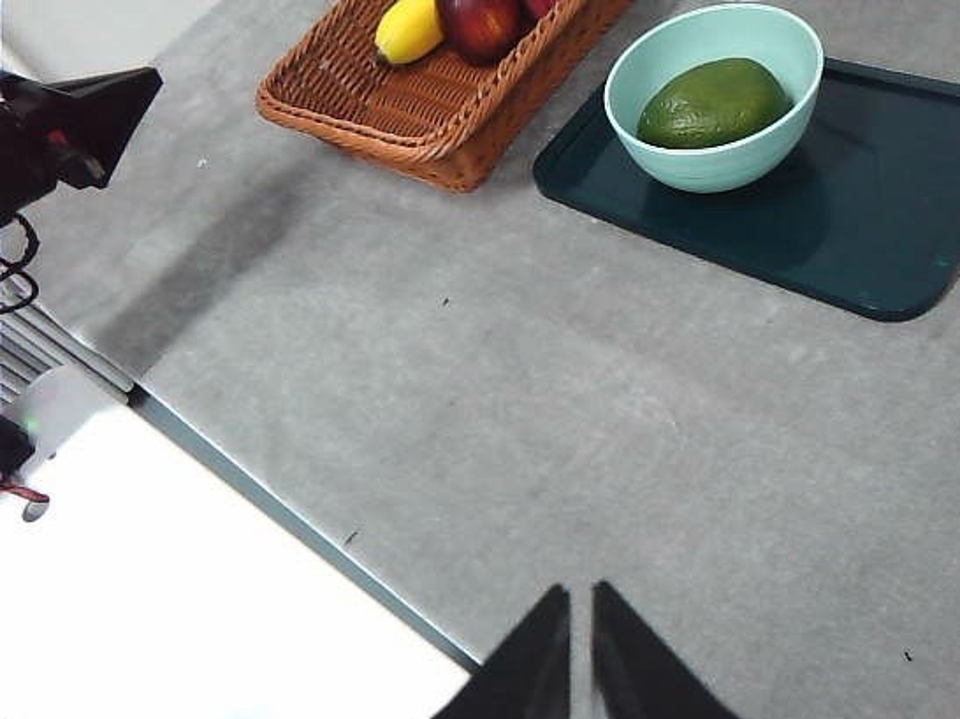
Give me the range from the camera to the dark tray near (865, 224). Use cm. 42.8 cm
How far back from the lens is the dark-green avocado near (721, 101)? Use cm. 43.1 cm
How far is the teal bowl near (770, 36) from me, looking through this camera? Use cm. 44.9 cm
